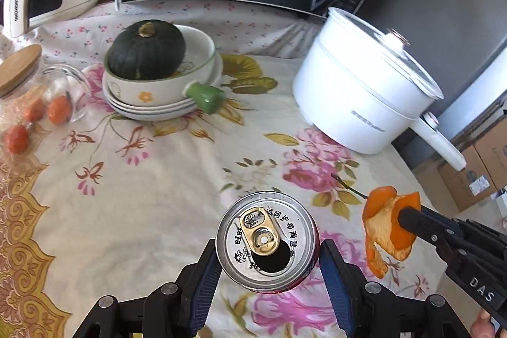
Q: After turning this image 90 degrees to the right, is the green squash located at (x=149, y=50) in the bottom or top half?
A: Top.
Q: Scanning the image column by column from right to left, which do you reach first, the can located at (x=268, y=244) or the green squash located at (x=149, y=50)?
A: The can.
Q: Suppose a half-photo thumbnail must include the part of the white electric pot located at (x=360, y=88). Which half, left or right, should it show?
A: Right.
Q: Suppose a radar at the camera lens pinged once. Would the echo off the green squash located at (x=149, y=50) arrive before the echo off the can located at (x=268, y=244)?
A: No.
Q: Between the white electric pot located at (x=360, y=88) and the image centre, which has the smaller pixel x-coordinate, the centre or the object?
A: The centre.
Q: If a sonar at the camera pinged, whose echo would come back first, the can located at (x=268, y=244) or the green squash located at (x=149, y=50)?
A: The can.
